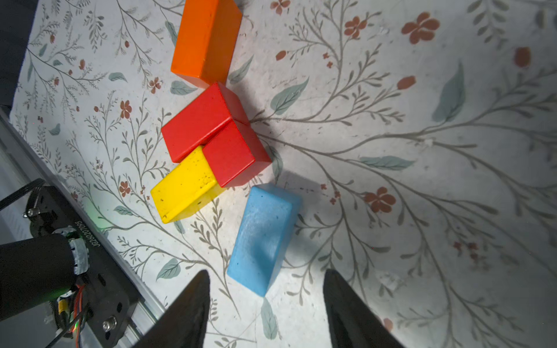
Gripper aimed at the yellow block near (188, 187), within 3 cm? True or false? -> False.
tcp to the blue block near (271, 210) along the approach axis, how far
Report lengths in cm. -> 3.0
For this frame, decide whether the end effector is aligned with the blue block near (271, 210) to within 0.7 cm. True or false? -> False.
